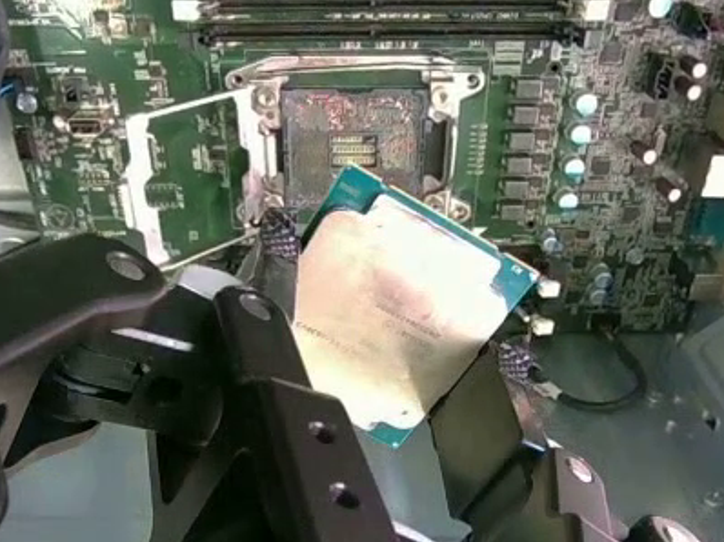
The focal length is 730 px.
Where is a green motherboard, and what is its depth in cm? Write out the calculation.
Pixel: (202, 75)
Endpoints: (15, 132), (704, 132)
Size in the image = 704 - 15 = 689 px
Real size ≈ 28.4 cm
Depth = focal length × real size / size in the image = 730 × 28.4 / 689 = 30.1 cm
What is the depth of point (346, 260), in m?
0.138
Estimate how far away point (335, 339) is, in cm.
14.5
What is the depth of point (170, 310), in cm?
11.0
